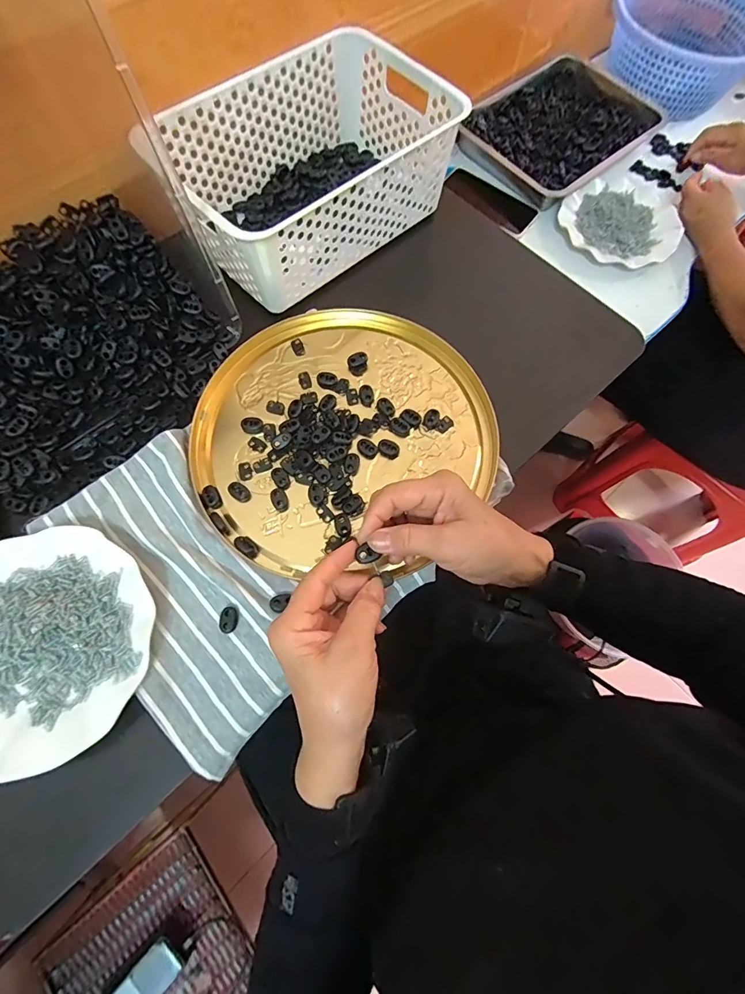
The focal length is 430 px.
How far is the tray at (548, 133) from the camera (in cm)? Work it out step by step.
Edges: (491, 173), (616, 81)
Physical size ≈ 26.6 cm
Apparent size = √((616 - 491)² + (173 - 81)²) = 155 px
Depth = focal length × physical size / apparent size = 430 × 26.6 / 155 = 73.8 cm
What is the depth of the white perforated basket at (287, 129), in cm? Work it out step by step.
Edges: (199, 231), (471, 103)
Physical size ≈ 34.0 cm
Apparent size = √((471 - 199)² + (231 - 103)²) = 301 px
Depth = focal length × physical size / apparent size = 430 × 34.0 / 301 = 48.6 cm
